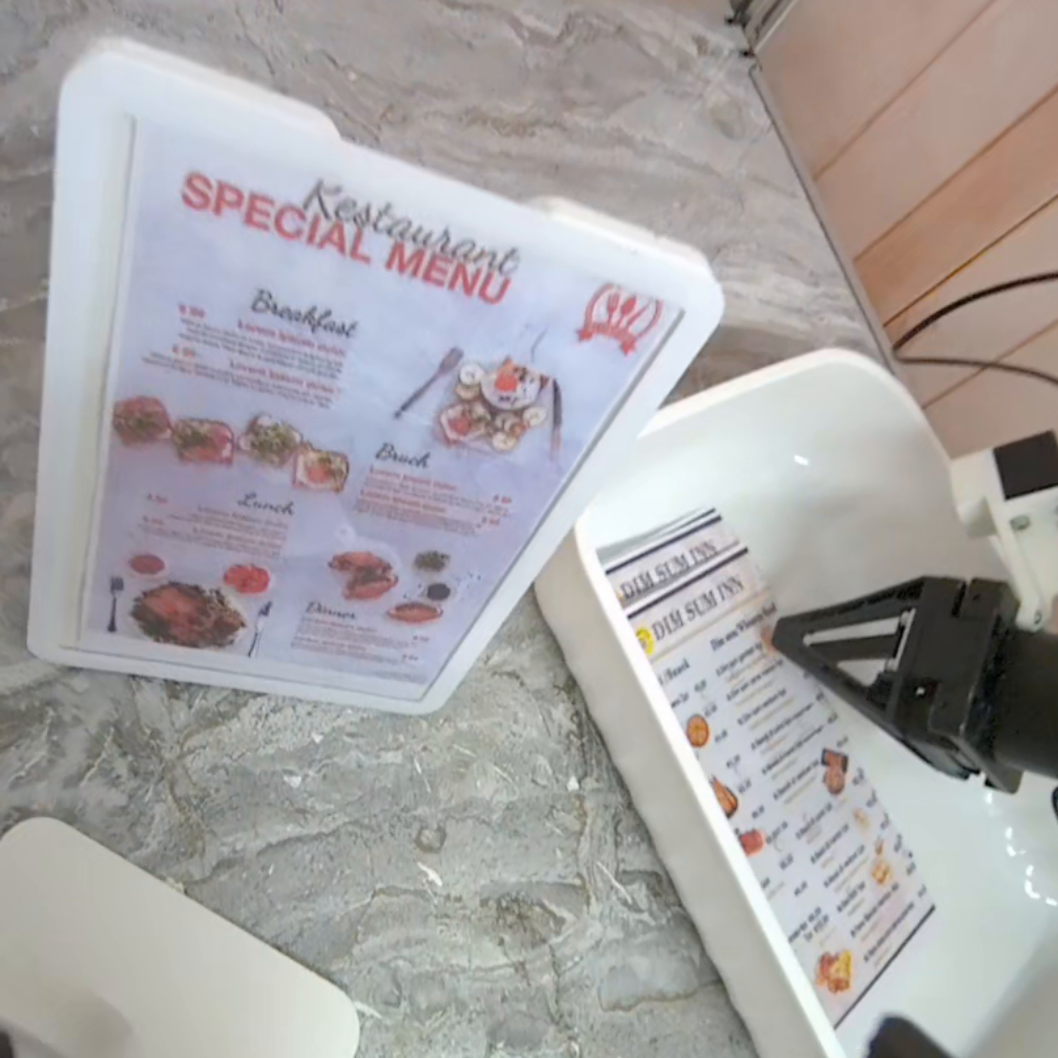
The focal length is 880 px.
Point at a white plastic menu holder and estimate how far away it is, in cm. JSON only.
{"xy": [367, 358], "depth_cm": 23.6}
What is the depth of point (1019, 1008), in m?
0.445
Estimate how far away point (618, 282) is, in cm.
22.3
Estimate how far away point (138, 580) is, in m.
0.299
